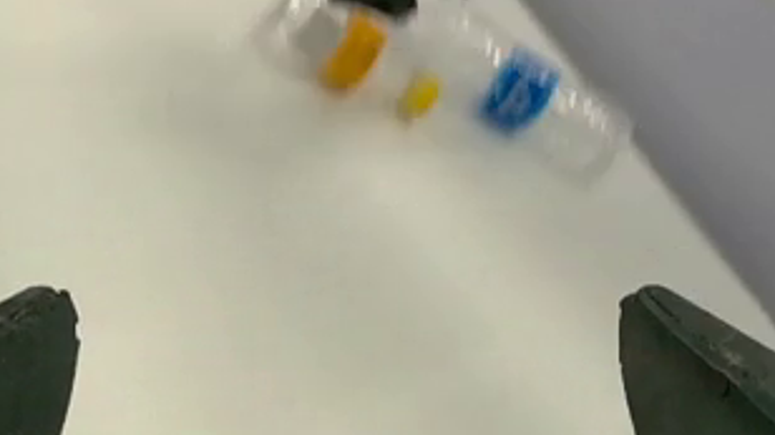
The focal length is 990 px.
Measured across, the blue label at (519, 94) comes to 5.0 centimetres.
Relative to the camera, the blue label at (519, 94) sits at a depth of 81.0 centimetres.
